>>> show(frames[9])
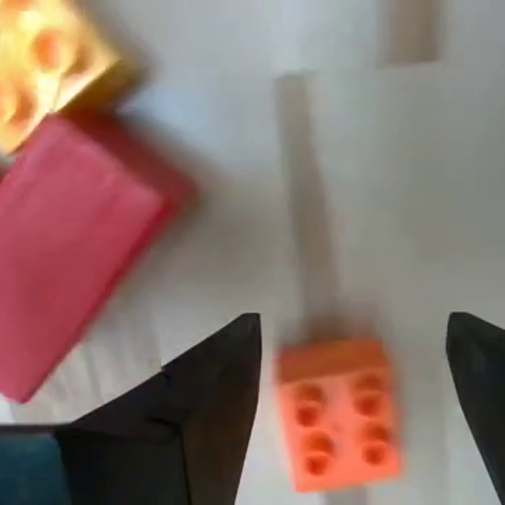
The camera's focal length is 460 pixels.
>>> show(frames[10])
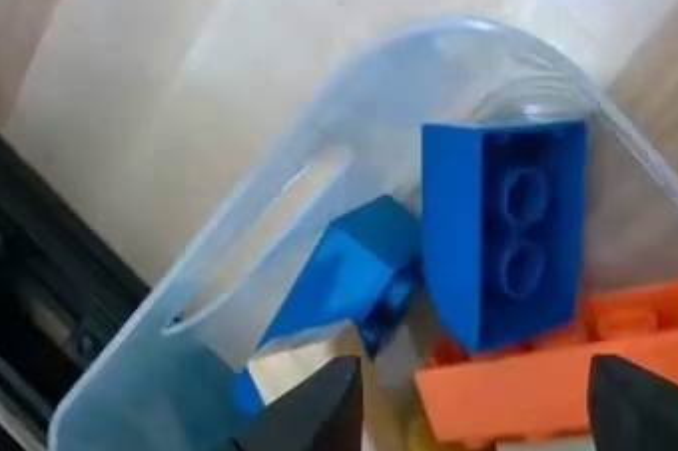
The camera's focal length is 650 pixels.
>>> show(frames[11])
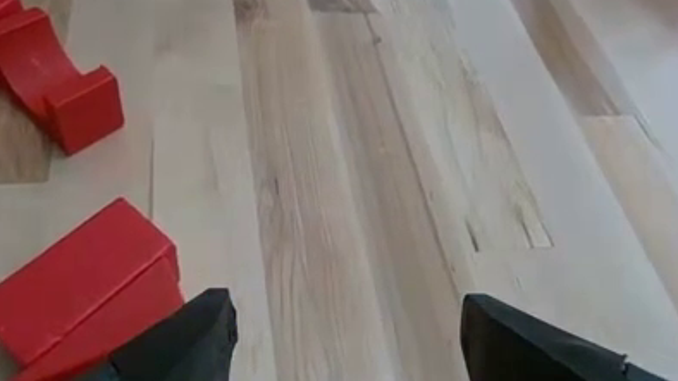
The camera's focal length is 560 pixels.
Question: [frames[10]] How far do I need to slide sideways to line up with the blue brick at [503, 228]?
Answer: 0.8 cm right

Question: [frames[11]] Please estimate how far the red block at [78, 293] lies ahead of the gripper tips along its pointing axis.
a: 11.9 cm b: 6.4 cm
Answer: b: 6.4 cm

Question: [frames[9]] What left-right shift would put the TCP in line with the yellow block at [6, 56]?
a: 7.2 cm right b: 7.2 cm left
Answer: b: 7.2 cm left

